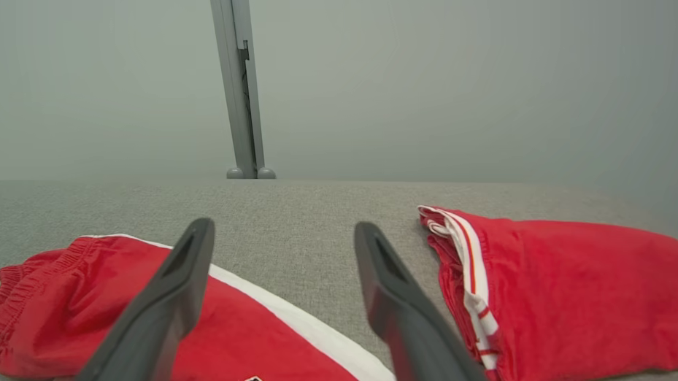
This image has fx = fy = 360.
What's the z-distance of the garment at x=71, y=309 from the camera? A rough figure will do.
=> 8 inches
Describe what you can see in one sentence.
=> Two red pieces of clothing with white trim lie on a grey surface, one on the left and a folded one on the right, with a pale wall and a grey metal post behind them.
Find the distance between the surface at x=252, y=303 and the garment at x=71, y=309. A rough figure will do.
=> 5 inches
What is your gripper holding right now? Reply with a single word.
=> Nothing
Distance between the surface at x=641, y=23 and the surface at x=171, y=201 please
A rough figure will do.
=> 30 inches
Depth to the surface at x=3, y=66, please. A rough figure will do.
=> 26 inches
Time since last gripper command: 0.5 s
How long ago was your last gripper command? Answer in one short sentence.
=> My last gripper command was 0.5 s ago.
